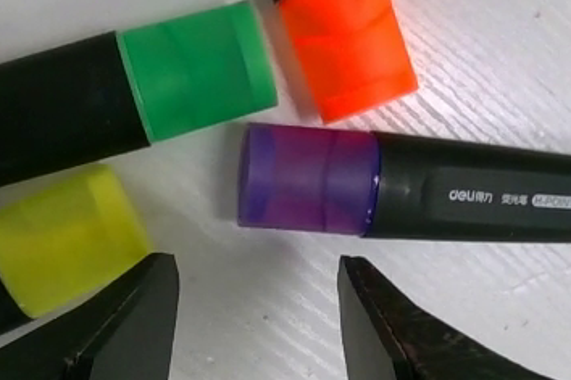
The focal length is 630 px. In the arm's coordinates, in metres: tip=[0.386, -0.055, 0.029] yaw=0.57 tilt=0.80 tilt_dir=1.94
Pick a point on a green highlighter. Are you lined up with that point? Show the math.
Green highlighter: at (91, 100)
Spot straight below the gripper: (244, 253)
Gap right in the image ≈ -0.035 m
Gap up in the image ≈ 0.039 m
Image right, in the arm's axes = (cos(yaw), sin(yaw)) = (cos(0.57), sin(0.57)) = (0.842, 0.540)
Image up, in the arm's axes = (-sin(yaw), cos(yaw)) = (-0.540, 0.842)
Move = gap right × image right + gap up × image up = -0.035 × (0.842, 0.540) + 0.039 × (-0.540, 0.842) = (-0.051, 0.014) m
New position = tip + move = (0.386, -0.055) + (-0.051, 0.014) = (0.335, -0.041) m
Length of the move = √((-0.051)² + 0.014²) = 0.053 m
Lined up (within 0.02 m)? 0.053 ≥ 0.02, so no
